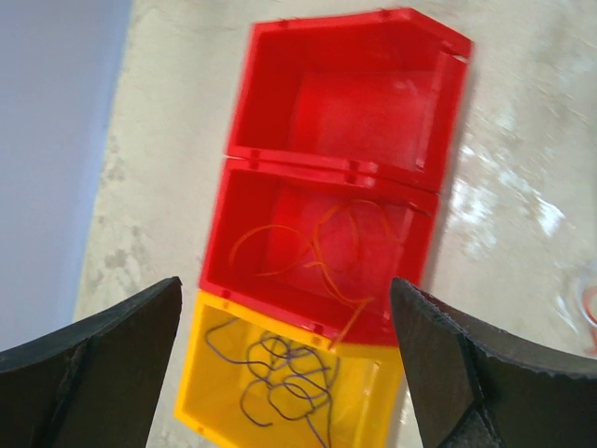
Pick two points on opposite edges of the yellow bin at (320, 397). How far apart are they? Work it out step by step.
True span ≈ 18.1 cm
Edges: (186, 361), (390, 422)
Span in pixels = √((390 - 186)² + (422 - 361)²) = 213 px
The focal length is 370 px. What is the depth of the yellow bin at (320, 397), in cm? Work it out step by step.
Depth = focal length × true span / span in pixels = 370 × 18.1 / 213 = 31.4 cm
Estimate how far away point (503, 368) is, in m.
0.07
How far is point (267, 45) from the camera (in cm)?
32.1
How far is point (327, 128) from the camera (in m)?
0.36
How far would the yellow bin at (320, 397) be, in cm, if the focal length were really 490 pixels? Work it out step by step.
Depth = focal length × true span / span in pixels = 490 × 18.1 / 213 = 41.6 cm
